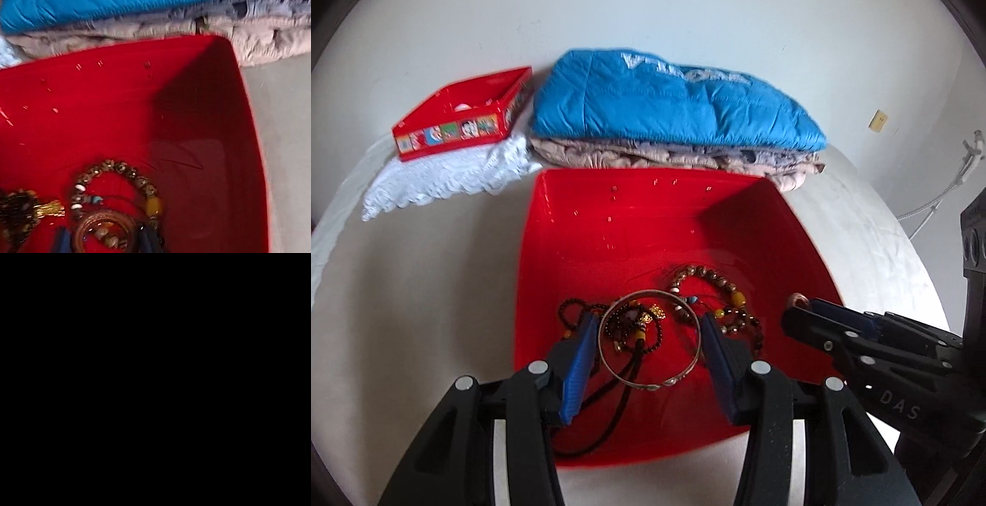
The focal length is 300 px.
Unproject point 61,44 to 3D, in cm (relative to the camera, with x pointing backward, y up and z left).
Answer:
(-35.7, 10.7, 11.7)

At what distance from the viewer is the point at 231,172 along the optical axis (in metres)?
0.222

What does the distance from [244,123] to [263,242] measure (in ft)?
0.268

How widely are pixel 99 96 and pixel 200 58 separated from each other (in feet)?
0.350

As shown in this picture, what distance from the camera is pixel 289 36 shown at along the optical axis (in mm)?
286

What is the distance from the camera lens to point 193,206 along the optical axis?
0.212 m

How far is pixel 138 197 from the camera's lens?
22.2cm

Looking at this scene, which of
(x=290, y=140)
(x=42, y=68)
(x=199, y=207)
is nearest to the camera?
(x=199, y=207)

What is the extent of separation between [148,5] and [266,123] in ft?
0.572

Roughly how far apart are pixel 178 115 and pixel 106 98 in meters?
0.075

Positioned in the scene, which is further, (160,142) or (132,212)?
(160,142)

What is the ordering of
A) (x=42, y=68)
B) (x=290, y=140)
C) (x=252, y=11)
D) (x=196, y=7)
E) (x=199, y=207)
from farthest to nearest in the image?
(x=196, y=7) → (x=252, y=11) → (x=42, y=68) → (x=290, y=140) → (x=199, y=207)

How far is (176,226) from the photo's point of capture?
204 mm

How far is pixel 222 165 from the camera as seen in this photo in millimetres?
229

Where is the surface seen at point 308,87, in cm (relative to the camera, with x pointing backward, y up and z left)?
(-26.8, 4.1, -15.4)

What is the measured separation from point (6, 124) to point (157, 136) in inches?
6.81

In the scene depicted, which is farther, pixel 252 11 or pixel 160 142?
pixel 252 11

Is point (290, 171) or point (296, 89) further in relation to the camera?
point (296, 89)

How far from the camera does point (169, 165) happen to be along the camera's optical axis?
23.8cm

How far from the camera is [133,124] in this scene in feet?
0.893

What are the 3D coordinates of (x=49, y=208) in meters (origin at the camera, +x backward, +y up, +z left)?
(-0.220, -0.066, 0.084)

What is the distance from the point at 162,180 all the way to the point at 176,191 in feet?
0.051

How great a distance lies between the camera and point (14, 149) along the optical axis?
0.279 meters
